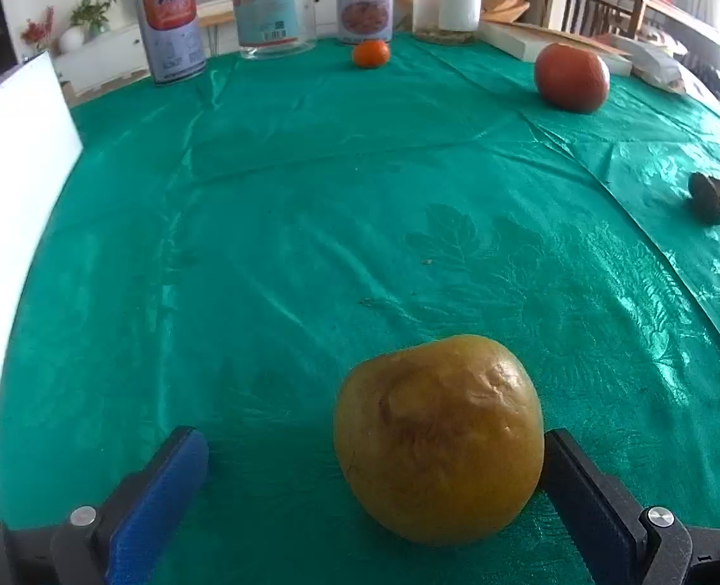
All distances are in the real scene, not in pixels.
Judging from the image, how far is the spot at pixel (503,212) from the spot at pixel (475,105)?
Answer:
About 13.7 cm
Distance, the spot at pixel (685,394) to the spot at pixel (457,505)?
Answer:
About 11.7 cm
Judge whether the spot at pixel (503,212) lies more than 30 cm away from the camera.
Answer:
No
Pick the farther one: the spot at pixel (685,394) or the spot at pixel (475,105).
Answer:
The spot at pixel (475,105)
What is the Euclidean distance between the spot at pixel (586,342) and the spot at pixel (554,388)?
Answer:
About 2.7 cm
